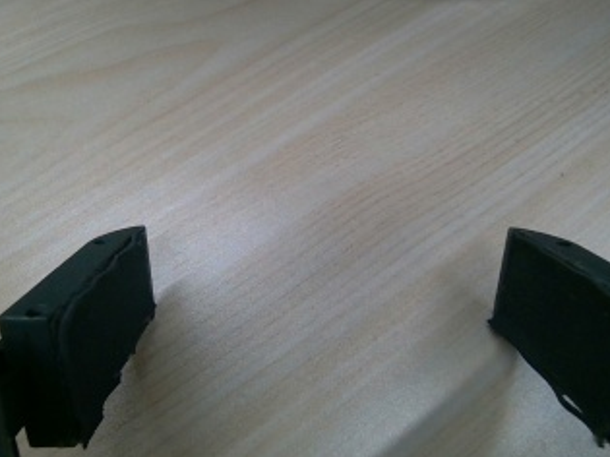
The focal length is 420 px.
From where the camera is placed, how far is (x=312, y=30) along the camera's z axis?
15.0cm

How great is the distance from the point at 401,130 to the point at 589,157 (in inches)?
2.14

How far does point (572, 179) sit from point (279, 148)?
8.4cm

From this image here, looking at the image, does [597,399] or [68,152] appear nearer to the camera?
[597,399]

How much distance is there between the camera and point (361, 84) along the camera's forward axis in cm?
13.8

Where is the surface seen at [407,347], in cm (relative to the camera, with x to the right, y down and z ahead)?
(2.4, 2.8, 9.9)

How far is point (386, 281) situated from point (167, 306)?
54 millimetres

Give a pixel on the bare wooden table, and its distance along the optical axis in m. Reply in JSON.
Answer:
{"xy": [283, 142], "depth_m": 0.126}

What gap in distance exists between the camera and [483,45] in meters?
0.147

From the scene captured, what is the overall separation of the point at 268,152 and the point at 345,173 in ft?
0.077

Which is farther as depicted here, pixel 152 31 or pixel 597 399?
pixel 152 31

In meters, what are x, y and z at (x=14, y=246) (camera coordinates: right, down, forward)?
(-0.077, 0.005, 0.108)

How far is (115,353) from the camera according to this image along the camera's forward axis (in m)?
0.073

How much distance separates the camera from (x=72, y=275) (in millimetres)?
68

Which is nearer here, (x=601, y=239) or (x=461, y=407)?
(x=461, y=407)

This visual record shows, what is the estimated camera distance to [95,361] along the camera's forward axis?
6.7cm

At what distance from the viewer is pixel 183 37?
5.78 inches

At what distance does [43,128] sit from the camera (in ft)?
0.415
